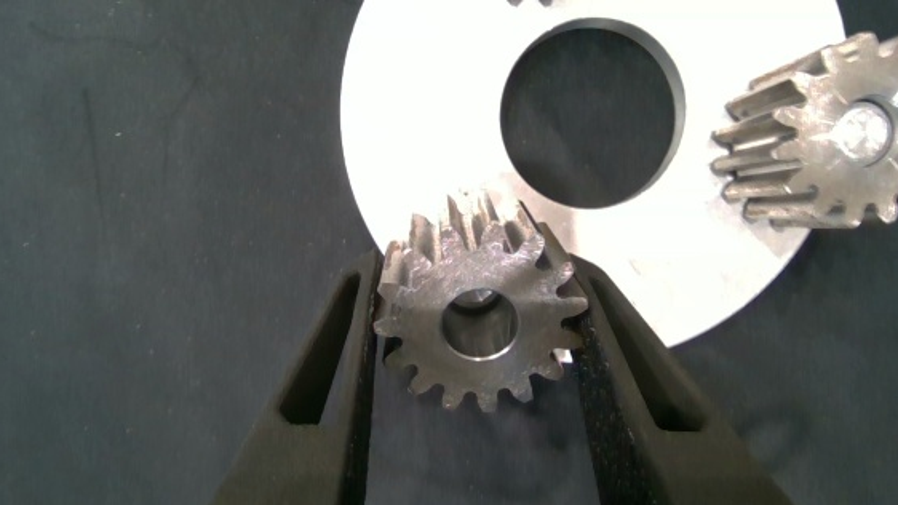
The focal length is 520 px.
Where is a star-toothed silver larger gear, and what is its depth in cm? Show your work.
Position in the image: (830, 138)
Edge pixels: (825, 48), (825, 227)
Apparent span = 227 - 48 = 179 px
Actual span ≈ 4.0 cm
Distance from the camera = focal length × actual span / apparent span = 520 × 4.0 / 179 = 11.6 cm
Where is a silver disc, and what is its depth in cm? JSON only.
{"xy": [691, 261], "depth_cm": 14.5}
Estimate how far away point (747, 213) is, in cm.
13.8
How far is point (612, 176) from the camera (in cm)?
14.8
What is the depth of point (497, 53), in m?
0.14
